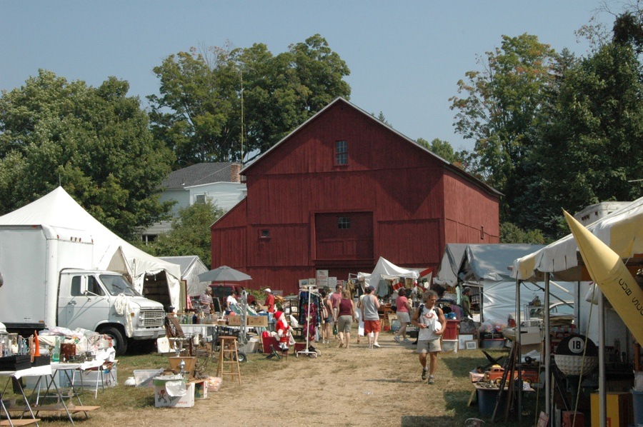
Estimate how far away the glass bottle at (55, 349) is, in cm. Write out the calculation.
Edge pixels: (56, 335), (55, 362)
Physical size ≈ 39.0 cm
Size in pixels = √((56 − 55)² + (362 − 335)²) = 27 px
Focal length ≈ 760 px
Distance = focal length × physical size / size in pixels = 760 × 39.0 / 27 = 1097.8 cm
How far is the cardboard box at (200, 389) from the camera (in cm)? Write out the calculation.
Edge pixels: (201, 380), (201, 399)
Physical size ≈ 31.4 cm
Size in pixels = 399 − 380 = 19 px
Distance = focal length × physical size / size in pixels = 760 × 31.4 / 19 = 1256.0 cm
